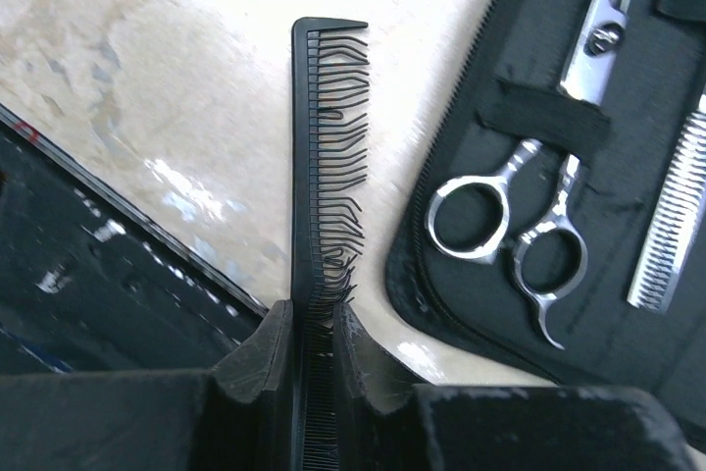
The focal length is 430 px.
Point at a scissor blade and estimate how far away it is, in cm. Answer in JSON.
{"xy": [589, 64], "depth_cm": 12.5}
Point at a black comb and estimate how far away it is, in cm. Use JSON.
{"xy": [329, 56], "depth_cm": 13.8}
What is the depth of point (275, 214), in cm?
15.1
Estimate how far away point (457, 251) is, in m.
0.136
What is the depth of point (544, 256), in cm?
14.1
